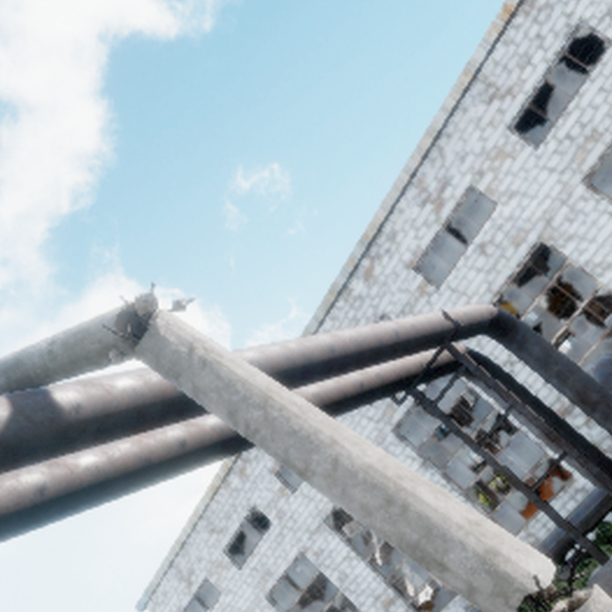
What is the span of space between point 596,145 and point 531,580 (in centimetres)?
1894

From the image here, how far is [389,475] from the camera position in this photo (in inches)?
162

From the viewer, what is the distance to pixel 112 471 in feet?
22.7

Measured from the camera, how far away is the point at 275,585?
2727 centimetres

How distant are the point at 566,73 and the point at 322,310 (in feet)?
37.5

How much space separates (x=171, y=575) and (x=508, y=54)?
22.5 m

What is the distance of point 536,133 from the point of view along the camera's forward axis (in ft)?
101

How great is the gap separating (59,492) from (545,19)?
62.9 feet

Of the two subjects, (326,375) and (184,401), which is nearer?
(184,401)

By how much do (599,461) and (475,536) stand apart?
11232 mm

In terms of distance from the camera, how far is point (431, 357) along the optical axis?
44.7ft

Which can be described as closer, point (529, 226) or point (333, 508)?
point (529, 226)

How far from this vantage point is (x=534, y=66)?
2155 cm

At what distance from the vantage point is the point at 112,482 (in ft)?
22.6

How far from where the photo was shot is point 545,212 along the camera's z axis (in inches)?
844

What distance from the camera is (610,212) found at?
20589mm

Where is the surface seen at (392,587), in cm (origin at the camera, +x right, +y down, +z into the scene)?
(303, 982, 2458)

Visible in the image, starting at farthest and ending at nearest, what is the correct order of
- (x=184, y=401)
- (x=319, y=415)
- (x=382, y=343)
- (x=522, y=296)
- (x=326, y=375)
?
(x=522, y=296) > (x=382, y=343) > (x=326, y=375) > (x=184, y=401) > (x=319, y=415)

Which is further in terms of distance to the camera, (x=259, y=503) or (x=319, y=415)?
(x=259, y=503)

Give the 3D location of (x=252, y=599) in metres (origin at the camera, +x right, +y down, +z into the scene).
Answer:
(-2.11, 11.63, 27.74)

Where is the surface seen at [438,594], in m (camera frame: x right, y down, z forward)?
(5.27, 11.38, 27.79)

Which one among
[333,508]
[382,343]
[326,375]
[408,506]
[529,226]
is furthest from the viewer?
[333,508]

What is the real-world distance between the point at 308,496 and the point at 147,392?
20.5 metres
